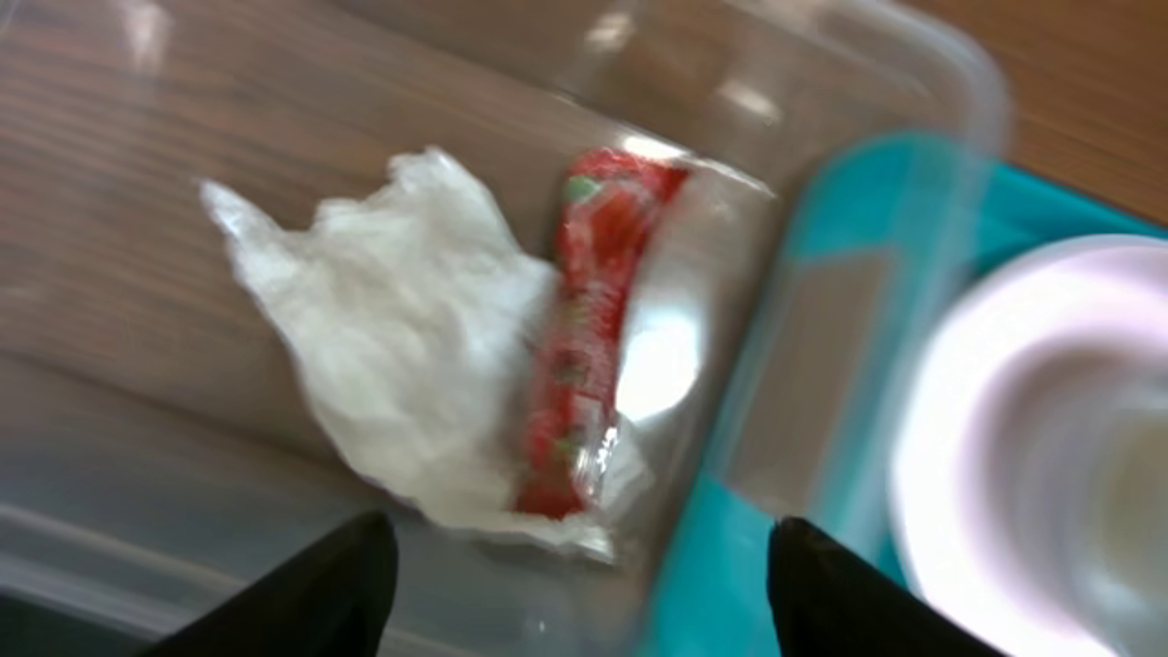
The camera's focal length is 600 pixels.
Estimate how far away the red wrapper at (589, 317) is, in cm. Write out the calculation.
Physical size ≈ 13.3 cm
Edges: (536, 514), (633, 156)
Apparent size = √((633 - 536)² + (514 - 156)²) = 371 px
Depth = focal length × physical size / apparent size = 600 × 13.3 / 371 = 21.5 cm
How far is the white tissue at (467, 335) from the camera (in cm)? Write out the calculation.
Physical size ≈ 8.5 cm
Edges: (319, 420), (554, 287)
Apparent size = √((554 - 319)² + (420 - 287)²) = 270 px
Depth = focal length × physical size / apparent size = 600 × 8.5 / 270 = 18.9 cm
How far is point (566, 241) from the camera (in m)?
0.209
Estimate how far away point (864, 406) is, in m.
0.140
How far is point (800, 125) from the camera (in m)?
0.235
